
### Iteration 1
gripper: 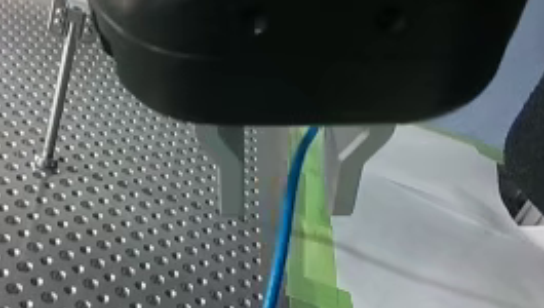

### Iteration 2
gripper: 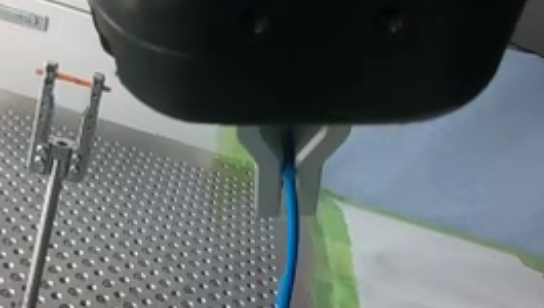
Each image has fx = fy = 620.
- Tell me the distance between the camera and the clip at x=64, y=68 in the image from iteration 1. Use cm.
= 43.2
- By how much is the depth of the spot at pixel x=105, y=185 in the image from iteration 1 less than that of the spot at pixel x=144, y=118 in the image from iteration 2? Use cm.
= 73.6
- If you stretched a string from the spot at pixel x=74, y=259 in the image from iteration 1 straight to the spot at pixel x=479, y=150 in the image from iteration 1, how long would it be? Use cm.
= 65.4
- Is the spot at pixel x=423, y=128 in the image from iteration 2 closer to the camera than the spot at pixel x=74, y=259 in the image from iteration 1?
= no
